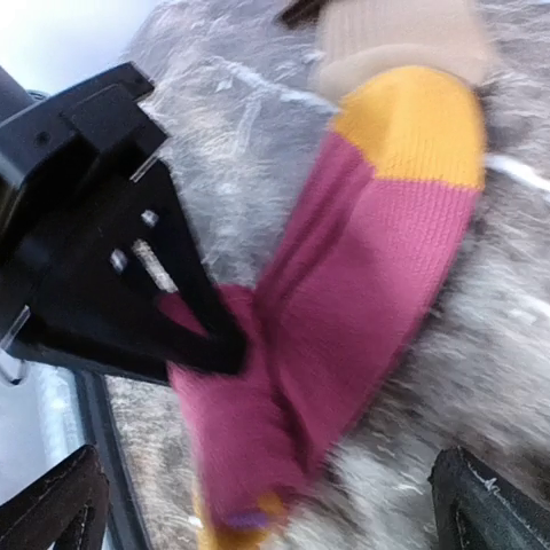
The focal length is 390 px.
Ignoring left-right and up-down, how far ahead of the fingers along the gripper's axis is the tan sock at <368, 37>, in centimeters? 10.4
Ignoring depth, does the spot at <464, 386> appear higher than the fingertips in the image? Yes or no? Yes.
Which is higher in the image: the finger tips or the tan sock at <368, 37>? The tan sock at <368, 37>.
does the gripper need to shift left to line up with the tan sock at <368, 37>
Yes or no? No.
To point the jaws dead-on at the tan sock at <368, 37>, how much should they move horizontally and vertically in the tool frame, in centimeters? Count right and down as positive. (3.9, -11.6)
